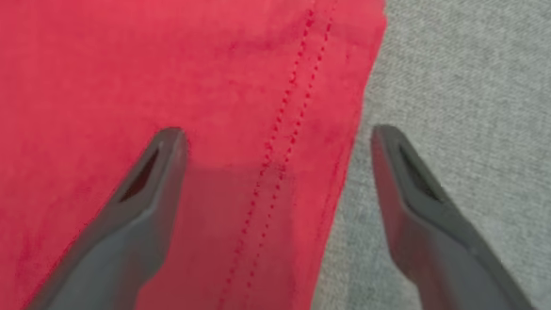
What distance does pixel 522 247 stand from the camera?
13.4cm

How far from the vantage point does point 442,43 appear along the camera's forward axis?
131 mm

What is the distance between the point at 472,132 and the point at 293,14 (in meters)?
0.06

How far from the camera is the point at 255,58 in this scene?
11.1 cm

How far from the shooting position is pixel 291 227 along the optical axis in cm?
11.6

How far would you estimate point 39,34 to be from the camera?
0.10m

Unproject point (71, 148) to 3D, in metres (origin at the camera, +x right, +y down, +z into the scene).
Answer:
(-0.047, -0.002, 0.106)

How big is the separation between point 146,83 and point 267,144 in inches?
1.28

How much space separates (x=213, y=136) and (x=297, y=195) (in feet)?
0.08

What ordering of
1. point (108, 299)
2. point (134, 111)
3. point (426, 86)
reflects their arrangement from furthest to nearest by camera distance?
point (426, 86)
point (134, 111)
point (108, 299)

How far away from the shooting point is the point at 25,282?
0.342 feet

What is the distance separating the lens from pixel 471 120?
0.433 ft

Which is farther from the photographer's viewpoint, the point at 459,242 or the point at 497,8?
the point at 497,8

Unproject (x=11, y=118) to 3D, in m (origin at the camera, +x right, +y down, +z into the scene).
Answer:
(-0.060, -0.008, 0.103)

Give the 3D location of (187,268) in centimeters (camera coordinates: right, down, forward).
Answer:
(-2.0, 2.6, 11.1)

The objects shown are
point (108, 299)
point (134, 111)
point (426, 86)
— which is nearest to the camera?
point (108, 299)

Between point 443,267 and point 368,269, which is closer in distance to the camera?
point 443,267

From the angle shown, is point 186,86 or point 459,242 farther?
point 186,86

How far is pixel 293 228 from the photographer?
0.12 m

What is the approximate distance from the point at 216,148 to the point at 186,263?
27 mm

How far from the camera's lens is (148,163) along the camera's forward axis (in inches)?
3.66

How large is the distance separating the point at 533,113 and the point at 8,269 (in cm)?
14.2

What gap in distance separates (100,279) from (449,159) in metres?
0.10
